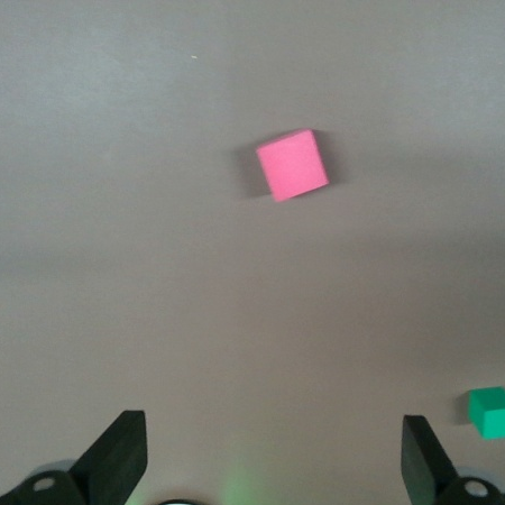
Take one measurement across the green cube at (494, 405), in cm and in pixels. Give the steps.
Physical size ≈ 7.0 cm
Edges: (494, 387), (494, 438)
Size in pixels = 438 - 387 = 51 px
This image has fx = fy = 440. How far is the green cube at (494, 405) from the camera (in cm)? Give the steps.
Depth = focal length × physical size / size in pixels = 440 × 7.0 / 51 = 60.4 cm
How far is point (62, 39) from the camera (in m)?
0.46
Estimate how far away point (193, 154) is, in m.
0.50
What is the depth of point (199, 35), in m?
0.46
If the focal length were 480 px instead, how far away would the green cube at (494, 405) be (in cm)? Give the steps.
Depth = focal length × physical size / size in pixels = 480 × 7.0 / 51 = 65.9 cm
